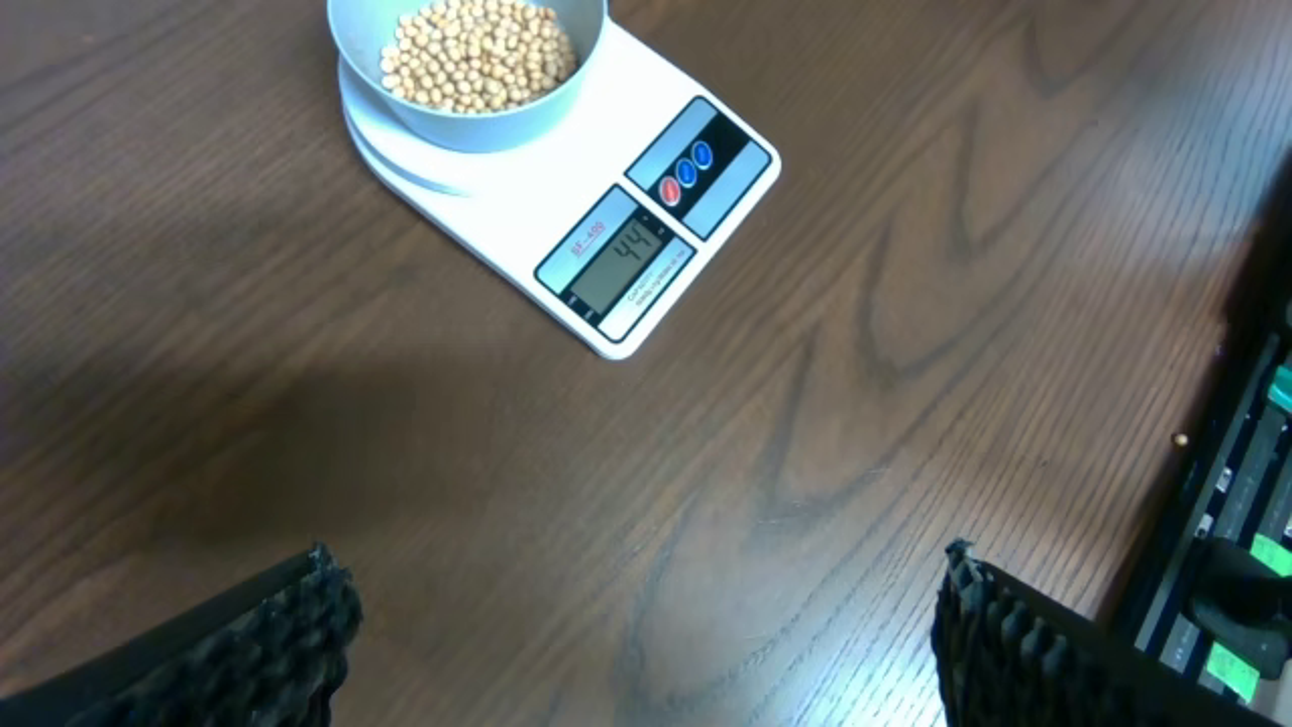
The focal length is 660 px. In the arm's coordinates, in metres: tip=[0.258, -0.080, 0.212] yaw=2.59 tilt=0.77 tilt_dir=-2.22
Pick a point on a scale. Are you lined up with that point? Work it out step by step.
Scale: at (598, 211)
Spot straight below the gripper: (602, 580)
Gap right in the image: about -0.007 m
Gap up in the image: about 0.180 m
Image right, in the arm's axes = (cos(yaw), sin(yaw)) = (cos(2.59), sin(2.59)) = (-0.852, 0.524)
Image up, in the arm's axes = (-sin(yaw), cos(yaw)) = (-0.524, -0.852)
Move = gap right * image right + gap up * image up = -0.007 * (-0.852, 0.524) + 0.180 * (-0.524, -0.852) = (-0.088, -0.157) m
Target = tip + move = (0.258, -0.080) + (-0.088, -0.157) = (0.170, -0.237) m
Length of the move = sqrt((-0.088)^2 + (-0.157)^2) = 0.180 m
Lined up (within 0.02 m)? 0.180 >= 0.02, so no
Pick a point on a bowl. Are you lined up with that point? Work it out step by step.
Bowl: at (513, 124)
Spot straight below the gripper: (602, 580)
Gap right in the image: about -0.046 m
Gap up in the image: about 0.189 m
Image right, in the arm's axes = (cos(yaw), sin(yaw)) = (cos(2.59), sin(2.59)) = (-0.852, 0.524)
Image up, in the arm's axes = (-sin(yaw), cos(yaw)) = (-0.524, -0.852)
Move = gap right * image right + gap up * image up = -0.046 * (-0.852, 0.524) + 0.189 * (-0.524, -0.852) = (-0.060, -0.185) m
Target = tip + move = (0.258, -0.080) + (-0.060, -0.185) = (0.198, -0.265) m
Length of the move = sqrt((-0.060)^2 + (-0.185)^2) = 0.194 m
Lined up (within 0.02 m)? 0.194 >= 0.02, so no
